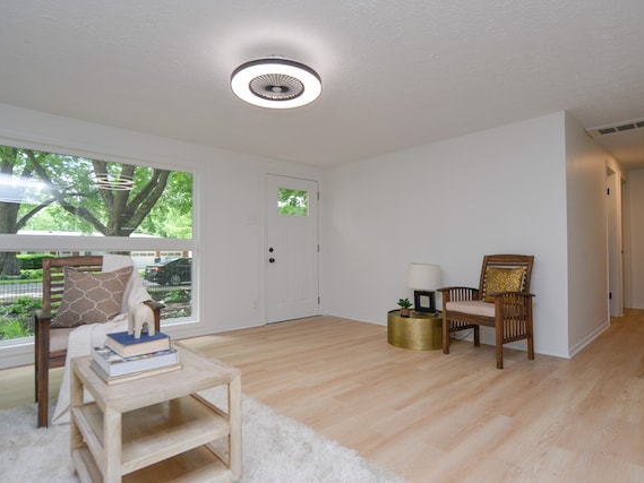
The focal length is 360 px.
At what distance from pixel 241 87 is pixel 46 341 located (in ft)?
6.42

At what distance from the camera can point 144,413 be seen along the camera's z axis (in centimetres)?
165

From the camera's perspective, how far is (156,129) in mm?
3733

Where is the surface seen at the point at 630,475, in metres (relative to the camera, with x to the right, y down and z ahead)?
(1.35, 1.03, 1.56)

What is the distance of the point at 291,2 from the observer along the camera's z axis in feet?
5.98

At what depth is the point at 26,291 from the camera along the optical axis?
10.7 feet

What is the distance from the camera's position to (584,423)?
2037 millimetres

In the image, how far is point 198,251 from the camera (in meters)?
4.23

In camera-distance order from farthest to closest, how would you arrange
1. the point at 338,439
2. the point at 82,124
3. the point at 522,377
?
the point at 82,124 → the point at 522,377 → the point at 338,439

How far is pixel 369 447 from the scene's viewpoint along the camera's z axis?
1.79m

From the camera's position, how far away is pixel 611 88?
9.16 feet

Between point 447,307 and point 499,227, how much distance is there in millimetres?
1037

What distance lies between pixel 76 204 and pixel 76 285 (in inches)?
58.1

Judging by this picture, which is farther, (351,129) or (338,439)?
(351,129)

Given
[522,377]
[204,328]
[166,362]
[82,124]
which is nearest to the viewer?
[166,362]

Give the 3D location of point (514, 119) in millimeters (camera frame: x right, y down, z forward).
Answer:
(1865, -1185, 3462)

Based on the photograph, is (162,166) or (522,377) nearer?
(522,377)

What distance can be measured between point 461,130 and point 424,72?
57.9 inches

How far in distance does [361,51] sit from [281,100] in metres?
0.67

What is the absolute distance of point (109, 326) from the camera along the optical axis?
2.22 m

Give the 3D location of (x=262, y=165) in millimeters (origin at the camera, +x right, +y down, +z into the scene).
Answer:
(-810, -1025, 4833)

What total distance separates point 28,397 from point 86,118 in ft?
8.04
